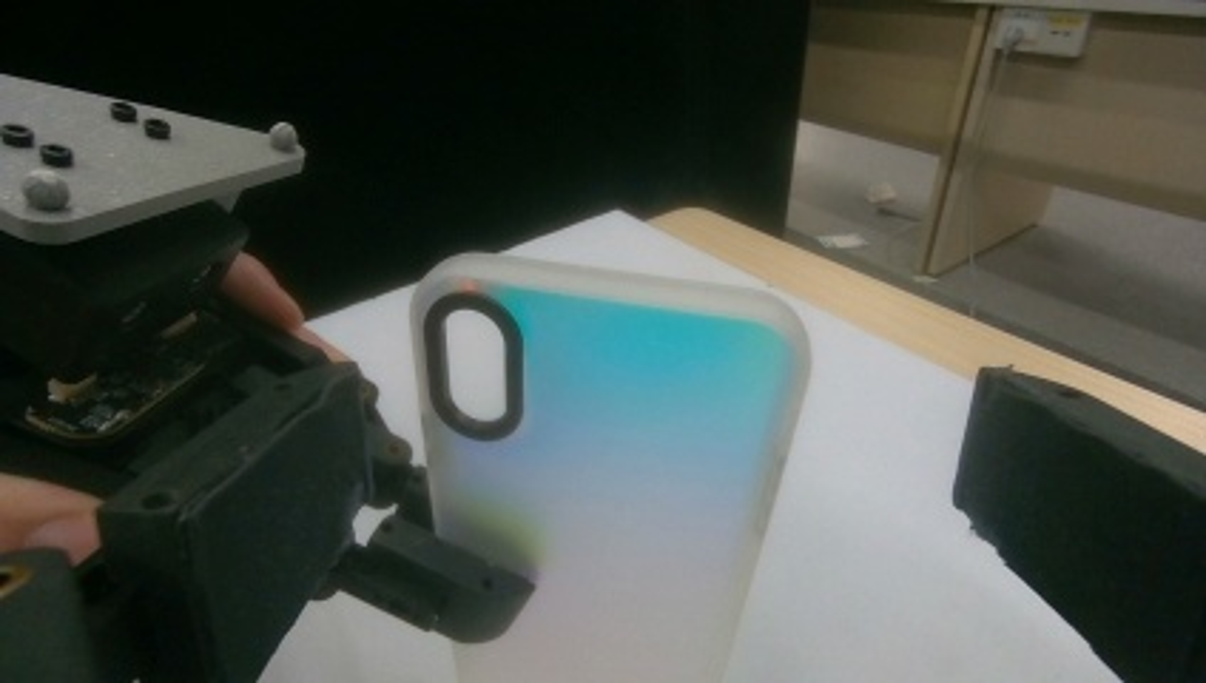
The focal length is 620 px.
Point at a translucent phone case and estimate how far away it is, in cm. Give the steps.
Location: (604, 479)
Edges: (430, 468), (780, 468)
Apparent size = 780 - 430 = 350 px
Physical size ~ 7.4 cm
Depth = focal length * physical size / apparent size = 620 * 7.4 / 350 = 13.1 cm
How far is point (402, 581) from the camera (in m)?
0.145
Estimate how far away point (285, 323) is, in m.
0.176
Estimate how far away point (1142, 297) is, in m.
1.592
